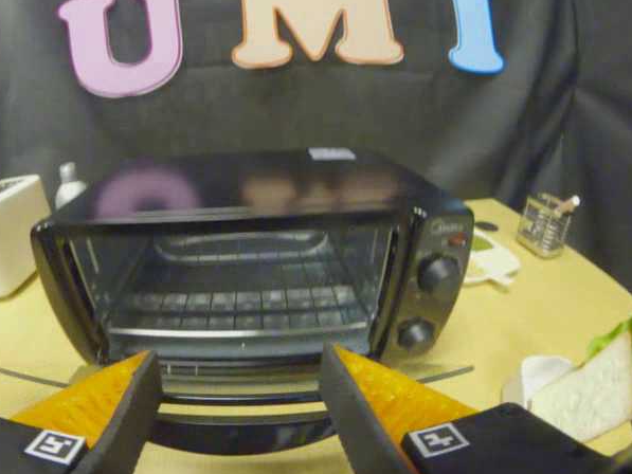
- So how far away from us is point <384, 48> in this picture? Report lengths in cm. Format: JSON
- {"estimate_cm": 61}
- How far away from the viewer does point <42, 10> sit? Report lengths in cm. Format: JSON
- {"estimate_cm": 42}
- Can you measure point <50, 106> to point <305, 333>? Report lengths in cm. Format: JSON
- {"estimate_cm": 75}
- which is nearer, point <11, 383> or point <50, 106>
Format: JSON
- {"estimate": "point <11, 383>"}
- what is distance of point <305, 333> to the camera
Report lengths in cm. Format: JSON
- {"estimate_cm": 31}
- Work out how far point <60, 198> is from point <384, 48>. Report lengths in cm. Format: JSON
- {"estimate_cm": 69}
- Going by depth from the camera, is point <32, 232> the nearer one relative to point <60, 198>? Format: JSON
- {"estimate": true}
